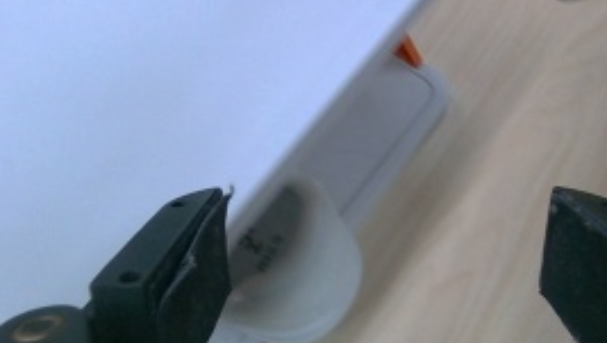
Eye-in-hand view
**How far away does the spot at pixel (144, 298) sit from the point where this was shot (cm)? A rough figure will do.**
7

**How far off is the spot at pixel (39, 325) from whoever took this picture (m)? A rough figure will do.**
0.07

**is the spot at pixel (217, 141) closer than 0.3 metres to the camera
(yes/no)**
yes

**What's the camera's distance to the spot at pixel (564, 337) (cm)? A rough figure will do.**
27

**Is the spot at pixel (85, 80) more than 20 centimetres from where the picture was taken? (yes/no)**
no

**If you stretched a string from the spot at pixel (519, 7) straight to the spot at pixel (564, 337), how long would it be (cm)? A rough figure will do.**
23

